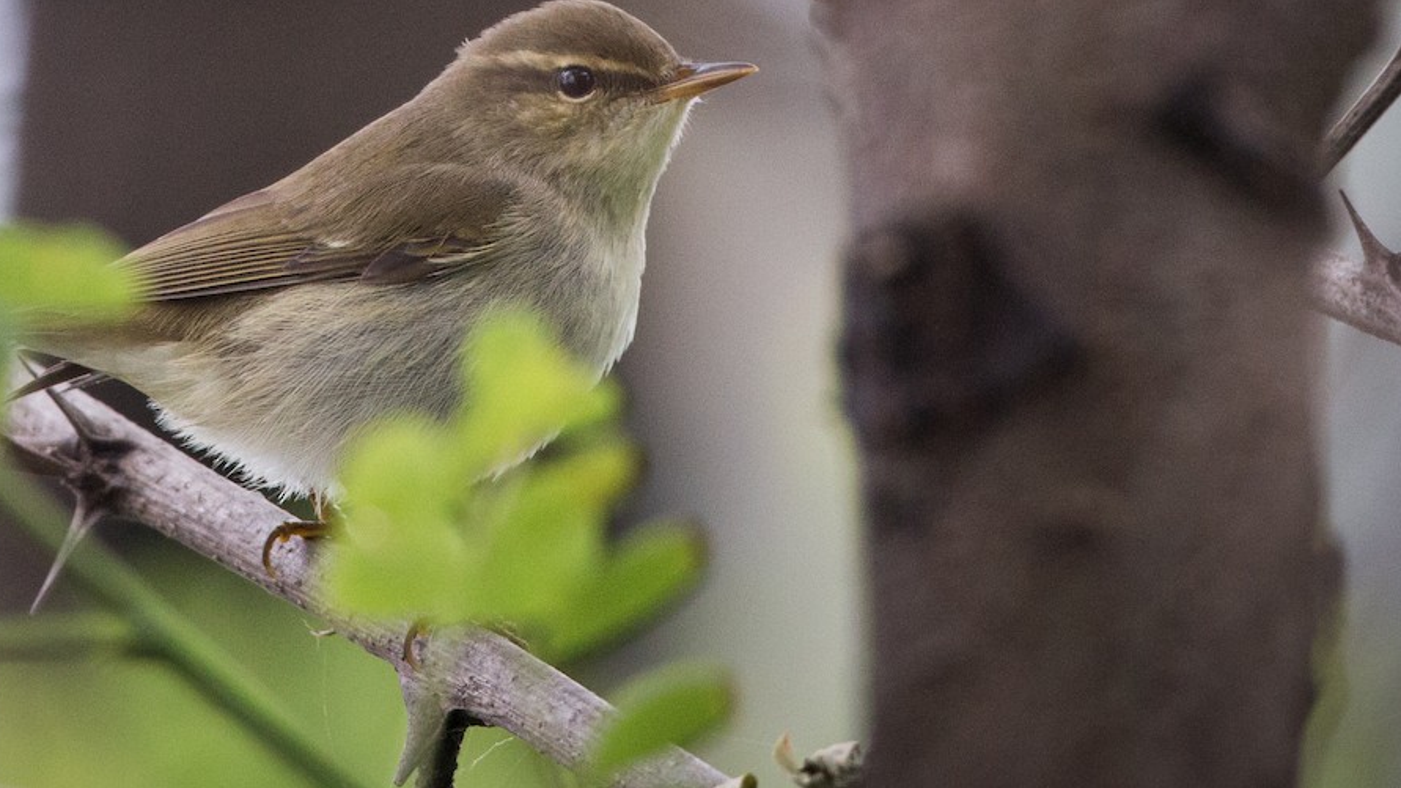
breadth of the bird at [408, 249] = 4.0cm
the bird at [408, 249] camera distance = 34.7cm
